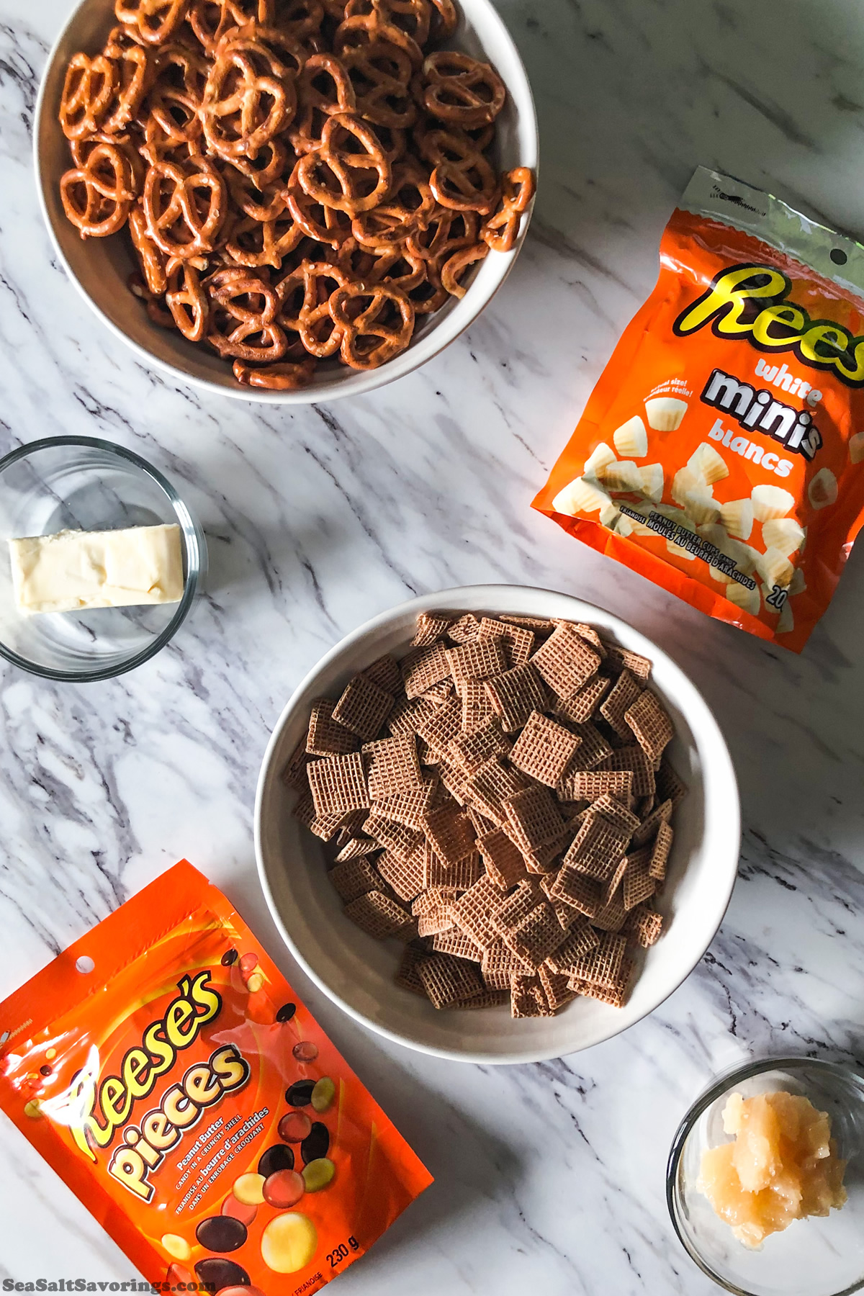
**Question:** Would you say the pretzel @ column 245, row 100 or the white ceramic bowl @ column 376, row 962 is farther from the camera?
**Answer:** The white ceramic bowl.

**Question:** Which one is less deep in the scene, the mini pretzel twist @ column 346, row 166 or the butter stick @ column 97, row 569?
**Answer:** The mini pretzel twist.

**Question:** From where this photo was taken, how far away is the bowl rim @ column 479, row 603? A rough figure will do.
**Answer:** 57 centimeters.

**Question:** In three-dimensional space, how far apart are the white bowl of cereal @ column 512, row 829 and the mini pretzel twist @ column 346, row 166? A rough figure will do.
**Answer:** 29 centimeters.

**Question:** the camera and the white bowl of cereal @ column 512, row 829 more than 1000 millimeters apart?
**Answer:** No.

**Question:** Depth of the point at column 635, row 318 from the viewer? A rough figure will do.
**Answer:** 61 centimeters.

